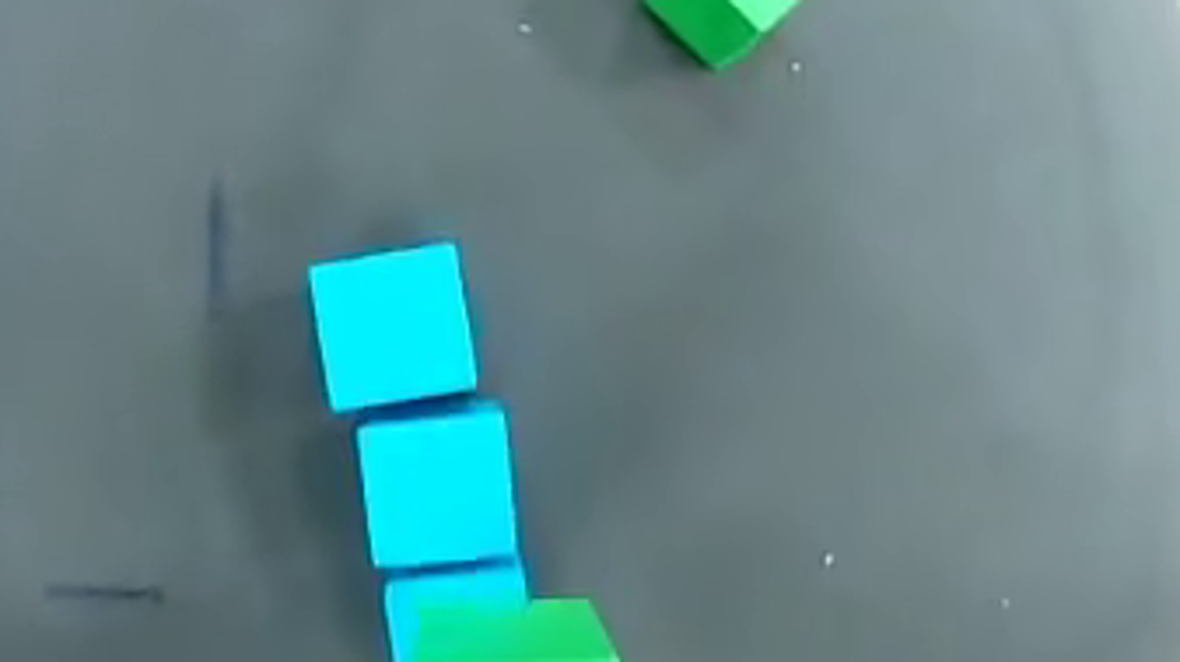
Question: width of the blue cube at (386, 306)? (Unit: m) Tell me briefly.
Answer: About 0.029 metres.

